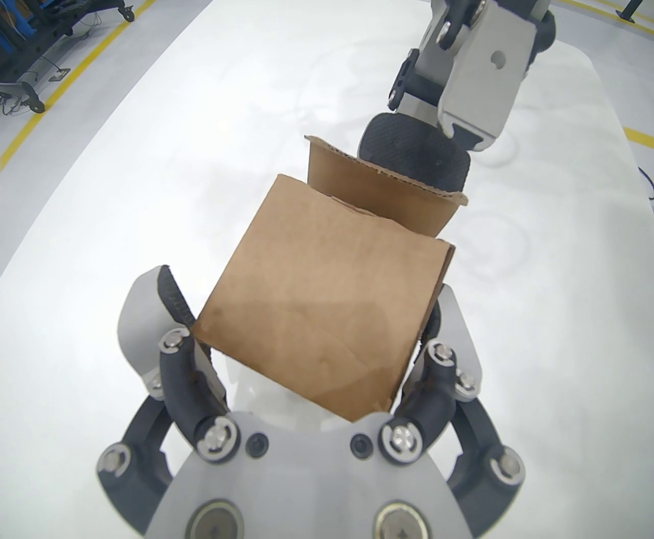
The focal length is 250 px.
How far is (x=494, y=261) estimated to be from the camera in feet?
0.645

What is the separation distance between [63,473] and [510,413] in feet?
0.977

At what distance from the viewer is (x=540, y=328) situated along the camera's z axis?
17.7 cm

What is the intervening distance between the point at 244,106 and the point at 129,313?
258 mm

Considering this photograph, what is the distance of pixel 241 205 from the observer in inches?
8.34

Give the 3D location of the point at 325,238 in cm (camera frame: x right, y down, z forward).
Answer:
(0.6, -1.6, 11.1)

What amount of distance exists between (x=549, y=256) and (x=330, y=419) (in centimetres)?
22.5

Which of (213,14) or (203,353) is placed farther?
(213,14)

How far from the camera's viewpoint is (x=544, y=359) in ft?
0.554

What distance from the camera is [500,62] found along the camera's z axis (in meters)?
0.071

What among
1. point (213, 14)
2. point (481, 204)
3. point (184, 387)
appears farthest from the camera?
point (213, 14)

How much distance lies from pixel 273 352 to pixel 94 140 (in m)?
0.310

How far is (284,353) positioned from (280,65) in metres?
0.338

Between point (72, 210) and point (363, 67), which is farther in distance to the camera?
point (363, 67)

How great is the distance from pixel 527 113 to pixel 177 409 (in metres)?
0.412

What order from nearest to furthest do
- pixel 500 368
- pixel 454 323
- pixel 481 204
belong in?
pixel 454 323, pixel 500 368, pixel 481 204

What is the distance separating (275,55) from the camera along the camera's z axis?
0.288 m

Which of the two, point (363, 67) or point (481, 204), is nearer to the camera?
point (481, 204)

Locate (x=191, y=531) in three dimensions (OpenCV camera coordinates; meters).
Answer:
(-0.023, 0.049, 0.042)

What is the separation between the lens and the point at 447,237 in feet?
0.670

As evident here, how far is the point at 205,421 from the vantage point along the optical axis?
6.2 cm

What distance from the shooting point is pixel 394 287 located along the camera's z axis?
10.3cm

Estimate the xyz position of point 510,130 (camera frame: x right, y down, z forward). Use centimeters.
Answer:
(21.5, -15.6, 25.1)
